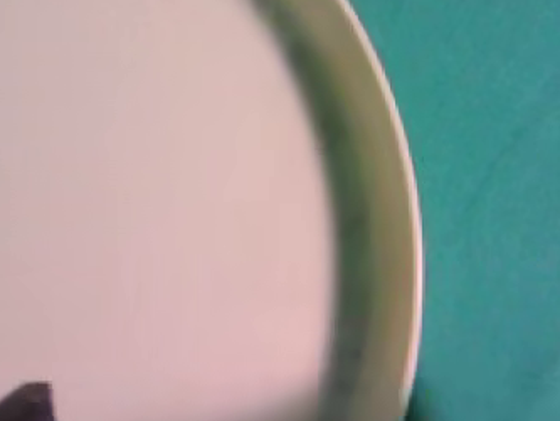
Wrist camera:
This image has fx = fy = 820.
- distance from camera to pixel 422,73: 19.2cm
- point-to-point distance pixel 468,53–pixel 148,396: 10.6cm
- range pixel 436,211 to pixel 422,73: 3.3cm
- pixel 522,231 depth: 18.6cm
